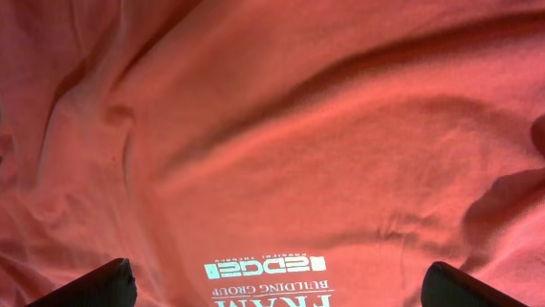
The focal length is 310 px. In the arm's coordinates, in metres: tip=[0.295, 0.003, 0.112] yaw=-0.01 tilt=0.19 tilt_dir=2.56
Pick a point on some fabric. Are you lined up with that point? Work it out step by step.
Fabric: pixel (282, 143)
Going straight down, the gripper lands at: (308, 156)
Gap right in the image ≈ -0.018 m
Gap up in the image ≈ 0.008 m
Image right, in the arm's axes = (cos(yaw), sin(yaw)) = (cos(-0.01), sin(-0.01)) = (1.000, -0.010)
Image up, in the arm's axes = (-sin(yaw), cos(yaw)) = (0.010, 1.000)
Move = gap right × image right + gap up × image up = -0.018 × (1.000, -0.010) + 0.008 × (0.010, 1.000) = (-0.018, 0.008) m
Target = tip + move = (0.295, 0.003) + (-0.018, 0.008) = (0.277, 0.011) m
Length of the move = √((-0.018)² + 0.008²) = 0.01970 m
Lined up (within 0.02 m)? 0.01970 < 0.02, so yes
